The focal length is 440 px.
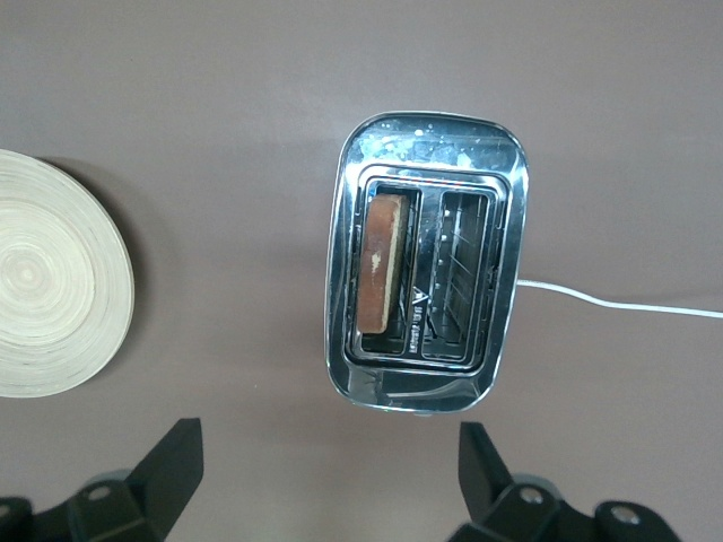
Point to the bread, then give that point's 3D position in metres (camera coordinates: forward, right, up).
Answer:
(383,265), at (0.307, 0.013, 0.005)

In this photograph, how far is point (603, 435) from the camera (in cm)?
57.8

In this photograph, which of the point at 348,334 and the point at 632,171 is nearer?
the point at 348,334

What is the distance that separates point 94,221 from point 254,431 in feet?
1.09

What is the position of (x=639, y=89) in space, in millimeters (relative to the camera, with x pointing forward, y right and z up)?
(493, 314, 209)

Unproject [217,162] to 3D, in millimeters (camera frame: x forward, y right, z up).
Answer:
(520, -175, 132)

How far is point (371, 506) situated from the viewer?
0.61m

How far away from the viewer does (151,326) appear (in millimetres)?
563

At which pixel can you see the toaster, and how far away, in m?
(424, 153), 0.334 m

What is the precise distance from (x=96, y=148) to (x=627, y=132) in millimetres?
628

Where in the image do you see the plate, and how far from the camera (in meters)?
(45, 283), 0.544 meters

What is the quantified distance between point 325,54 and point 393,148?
230 mm

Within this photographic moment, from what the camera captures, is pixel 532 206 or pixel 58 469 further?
pixel 58 469

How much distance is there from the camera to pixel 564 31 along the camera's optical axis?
483 millimetres

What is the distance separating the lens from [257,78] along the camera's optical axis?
1.642ft

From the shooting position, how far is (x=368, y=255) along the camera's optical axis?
31.0 centimetres

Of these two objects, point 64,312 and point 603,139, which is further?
point 64,312

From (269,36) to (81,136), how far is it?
0.25 m

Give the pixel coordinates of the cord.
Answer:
(610,304)

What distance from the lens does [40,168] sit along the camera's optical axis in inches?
19.16

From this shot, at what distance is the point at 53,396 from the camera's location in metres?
0.59
